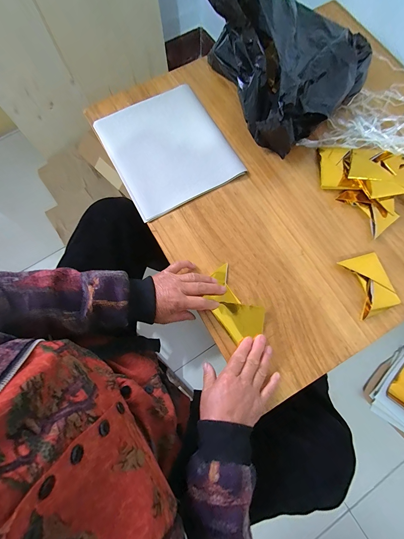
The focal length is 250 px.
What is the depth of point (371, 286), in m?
0.424
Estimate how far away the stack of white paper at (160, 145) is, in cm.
50.4
